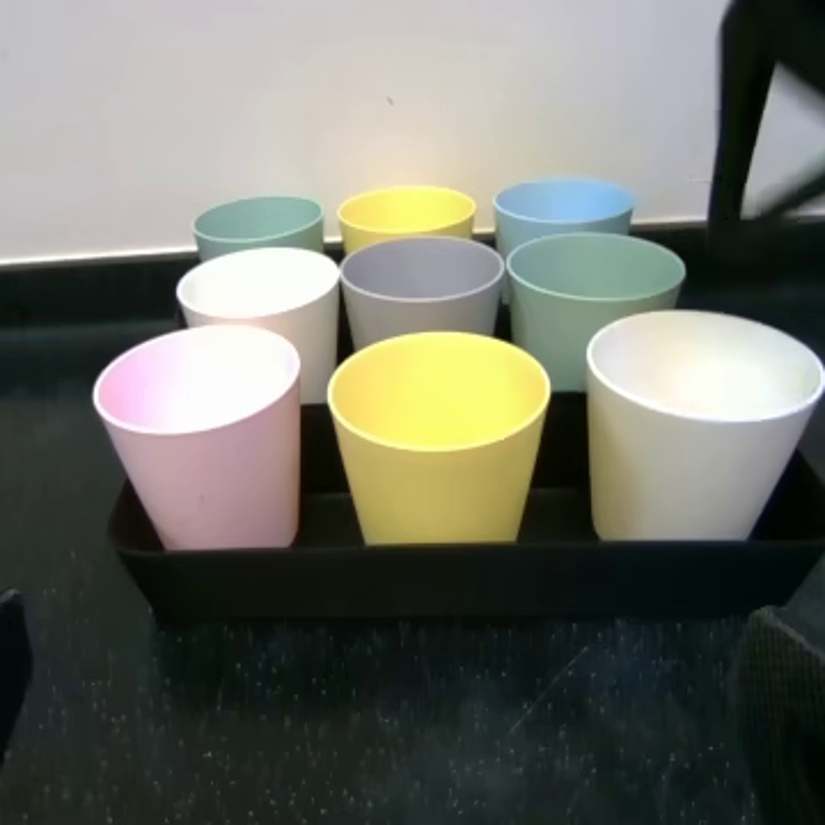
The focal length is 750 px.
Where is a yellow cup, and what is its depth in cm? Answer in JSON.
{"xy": [436, 393], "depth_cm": 28.7}
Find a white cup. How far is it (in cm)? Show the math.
Pixel: (706, 386)
Endpoints: (706, 312), (706, 539)
Apparent size = 539 - 312 = 227 px
True size ~ 8.2 cm
Distance = focal length * true size / apparent size = 750 * 8.2 / 227 = 27.1 cm
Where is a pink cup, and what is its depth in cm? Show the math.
Pixel: (198, 402)
Endpoints: (197, 328), (197, 548)
Apparent size = 548 - 328 = 220 px
True size ~ 8.4 cm
Distance = focal length * true size / apparent size = 750 * 8.4 / 220 = 28.6 cm
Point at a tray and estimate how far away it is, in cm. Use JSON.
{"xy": [564, 574], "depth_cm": 26.1}
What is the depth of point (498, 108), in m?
0.431
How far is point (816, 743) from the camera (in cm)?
7.2
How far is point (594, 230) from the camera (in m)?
0.373
